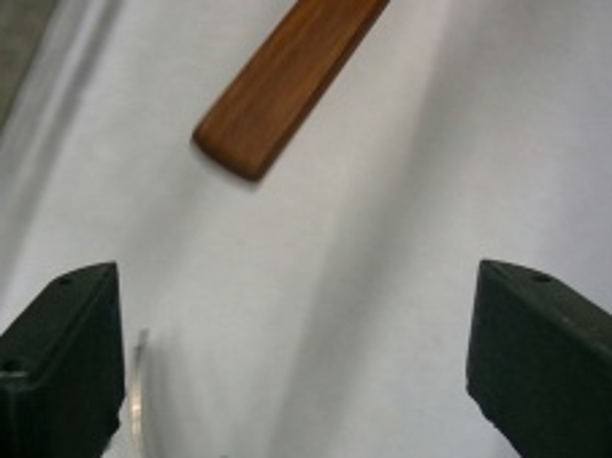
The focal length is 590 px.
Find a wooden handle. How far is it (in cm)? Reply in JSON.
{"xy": [258, 115], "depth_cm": 11.2}
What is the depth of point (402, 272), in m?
0.176
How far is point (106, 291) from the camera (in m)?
0.089
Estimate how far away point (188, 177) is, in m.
0.196
